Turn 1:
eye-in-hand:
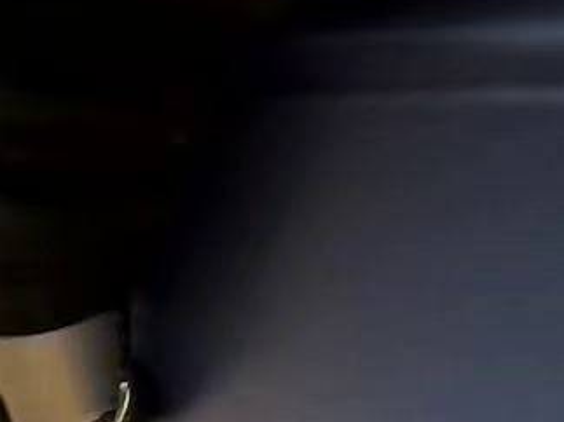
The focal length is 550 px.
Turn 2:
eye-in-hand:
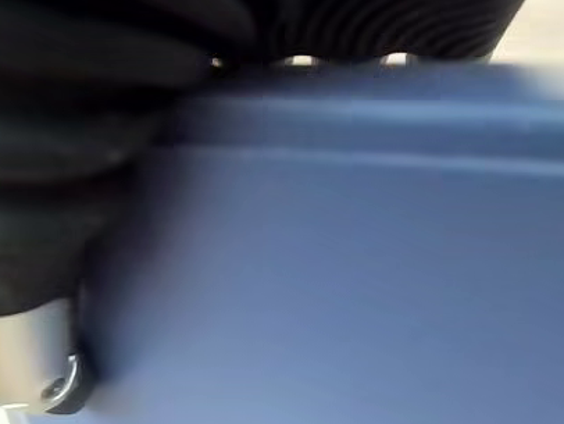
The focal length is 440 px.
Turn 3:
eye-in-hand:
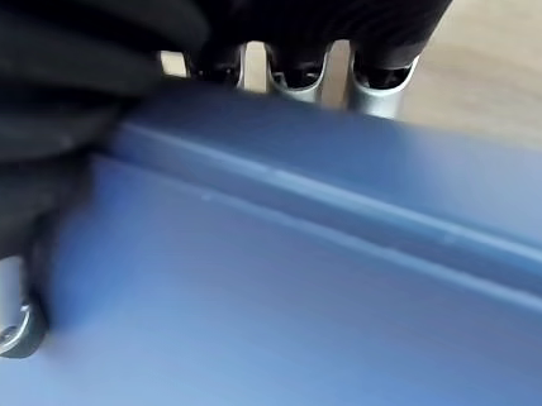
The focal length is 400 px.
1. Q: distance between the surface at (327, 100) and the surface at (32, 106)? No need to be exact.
about 8 centimeters
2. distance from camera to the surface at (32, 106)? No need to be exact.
about 6 centimeters
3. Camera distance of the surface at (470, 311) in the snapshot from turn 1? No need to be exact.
about 7 centimeters
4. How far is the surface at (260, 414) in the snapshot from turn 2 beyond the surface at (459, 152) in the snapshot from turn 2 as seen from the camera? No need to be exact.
about 2 centimeters
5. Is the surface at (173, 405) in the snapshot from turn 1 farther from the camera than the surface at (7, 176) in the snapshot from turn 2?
yes
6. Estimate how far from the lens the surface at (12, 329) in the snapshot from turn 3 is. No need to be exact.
about 8 centimeters
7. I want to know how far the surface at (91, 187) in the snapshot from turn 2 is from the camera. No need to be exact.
about 8 centimeters
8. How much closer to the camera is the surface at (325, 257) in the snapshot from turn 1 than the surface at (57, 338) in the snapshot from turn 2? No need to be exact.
2 centimeters
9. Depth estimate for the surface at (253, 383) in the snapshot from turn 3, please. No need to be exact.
about 7 centimeters
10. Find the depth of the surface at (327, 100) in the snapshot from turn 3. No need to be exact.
about 12 centimeters
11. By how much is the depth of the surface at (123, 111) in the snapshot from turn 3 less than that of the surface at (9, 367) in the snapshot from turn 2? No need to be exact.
2 centimeters
